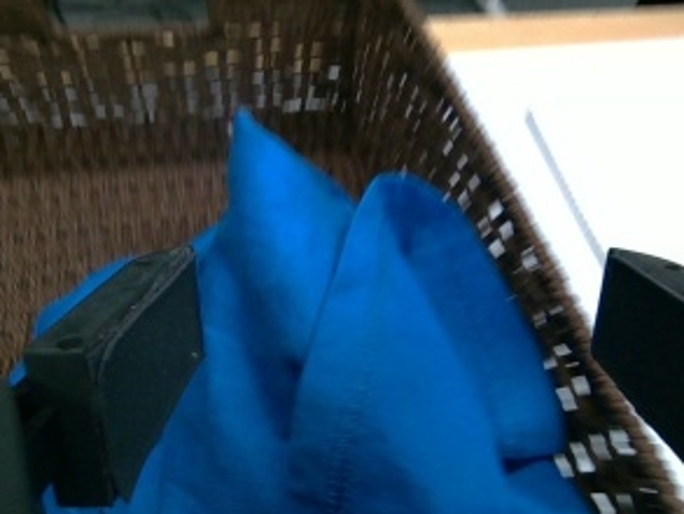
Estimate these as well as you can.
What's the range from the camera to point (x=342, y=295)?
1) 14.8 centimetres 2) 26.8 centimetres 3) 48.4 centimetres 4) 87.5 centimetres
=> 1) 14.8 centimetres
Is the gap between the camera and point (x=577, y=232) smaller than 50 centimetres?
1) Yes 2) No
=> 1) Yes
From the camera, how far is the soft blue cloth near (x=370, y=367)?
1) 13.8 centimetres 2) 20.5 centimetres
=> 1) 13.8 centimetres
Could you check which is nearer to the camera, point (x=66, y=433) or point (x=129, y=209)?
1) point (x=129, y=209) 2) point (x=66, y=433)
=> 2) point (x=66, y=433)
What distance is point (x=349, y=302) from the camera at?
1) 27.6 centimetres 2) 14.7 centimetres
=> 2) 14.7 centimetres
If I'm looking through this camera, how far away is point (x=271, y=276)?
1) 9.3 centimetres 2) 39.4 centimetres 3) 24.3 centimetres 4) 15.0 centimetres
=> 4) 15.0 centimetres
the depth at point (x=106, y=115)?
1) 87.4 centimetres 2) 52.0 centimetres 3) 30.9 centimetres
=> 3) 30.9 centimetres
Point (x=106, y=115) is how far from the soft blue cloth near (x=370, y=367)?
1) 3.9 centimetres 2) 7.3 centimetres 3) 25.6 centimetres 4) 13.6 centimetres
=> 3) 25.6 centimetres
